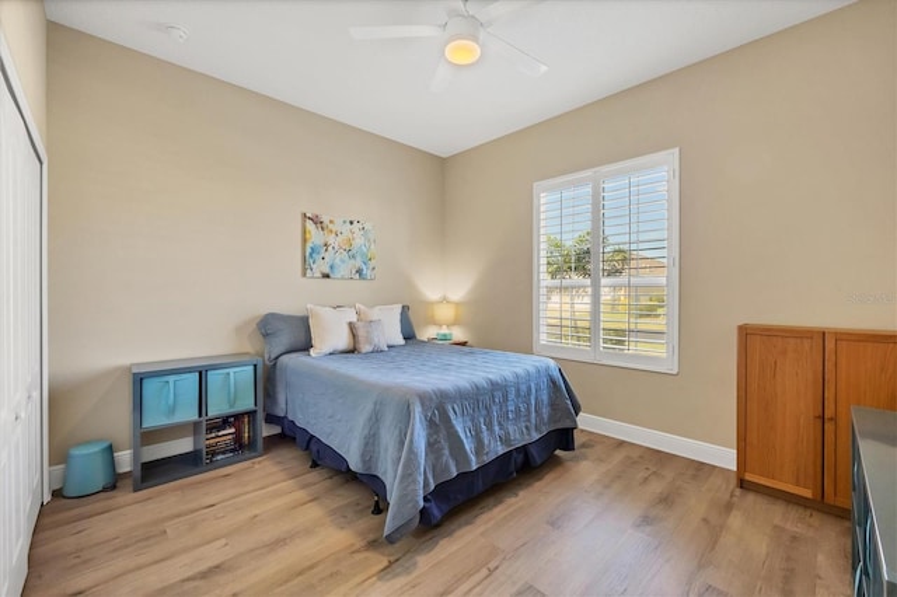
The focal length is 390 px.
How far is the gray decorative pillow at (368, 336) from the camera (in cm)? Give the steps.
Endpoints: (365, 320), (371, 352)
Real span ≈ 28.5 cm
Apparent span = √((371 − 365)² + (352 − 320)²) = 33 px
Depth = focal length × real span / apparent span = 390 × 28.5 / 33 = 336.8 cm
